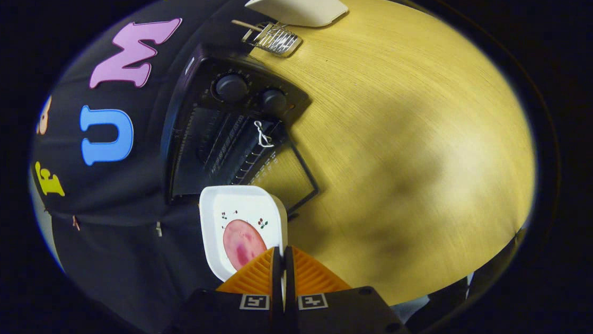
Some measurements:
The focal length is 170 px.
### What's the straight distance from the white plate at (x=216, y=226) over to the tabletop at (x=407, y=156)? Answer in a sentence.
My estimate is 0.283 m.

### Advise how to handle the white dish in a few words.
Grip the rim firmly and keep it level.

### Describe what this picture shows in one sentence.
A gripper with orange fingers is at a white dish beside a black toaster oven on a wood-look tabletop, with colorful letters on black fabric nearby.

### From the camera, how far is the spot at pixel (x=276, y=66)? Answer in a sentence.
It's roughly 0.348 m from the lens.

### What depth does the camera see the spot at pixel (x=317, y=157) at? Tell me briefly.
Somewhere near 0.282 m.

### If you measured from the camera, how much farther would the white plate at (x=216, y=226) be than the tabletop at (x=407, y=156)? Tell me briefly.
Something like 0.035 m.

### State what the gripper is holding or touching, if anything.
The gripper appears to be pinching the edge of a white dish with a pinkish oval in it.

